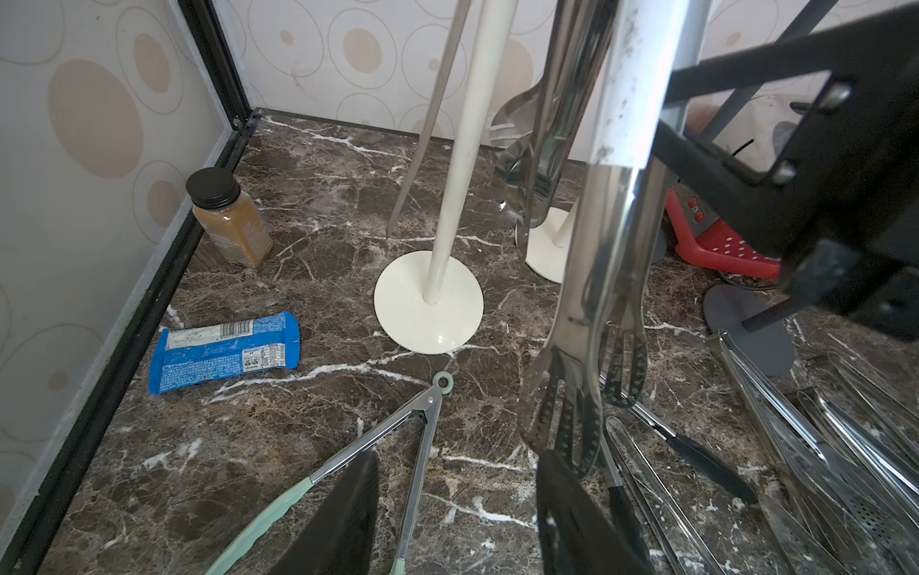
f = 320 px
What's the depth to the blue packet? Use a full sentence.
From the lens, the blue packet is about 32.8 cm away.
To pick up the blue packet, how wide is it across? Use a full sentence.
From the image, the width of the blue packet is estimated at 5.3 cm.
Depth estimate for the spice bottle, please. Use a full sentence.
Relative to the camera, the spice bottle sits at a depth of 31.9 cm.
